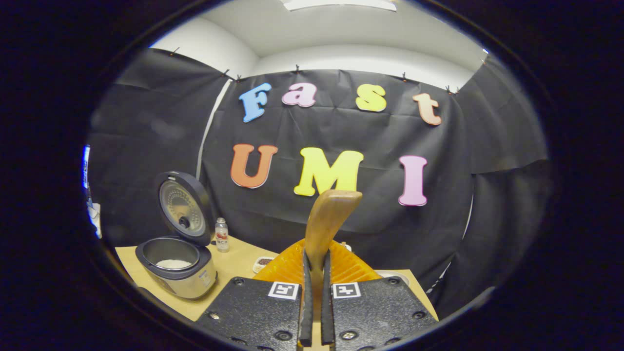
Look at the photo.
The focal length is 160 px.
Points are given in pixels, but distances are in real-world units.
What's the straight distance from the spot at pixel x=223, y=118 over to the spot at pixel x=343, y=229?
121.1cm.
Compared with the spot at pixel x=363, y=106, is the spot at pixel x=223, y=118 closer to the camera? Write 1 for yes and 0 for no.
0
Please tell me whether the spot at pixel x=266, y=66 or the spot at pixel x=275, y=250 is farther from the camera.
The spot at pixel x=266, y=66.
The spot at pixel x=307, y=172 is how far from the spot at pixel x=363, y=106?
58.7cm.
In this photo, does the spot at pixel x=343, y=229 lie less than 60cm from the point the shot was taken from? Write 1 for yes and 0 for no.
0
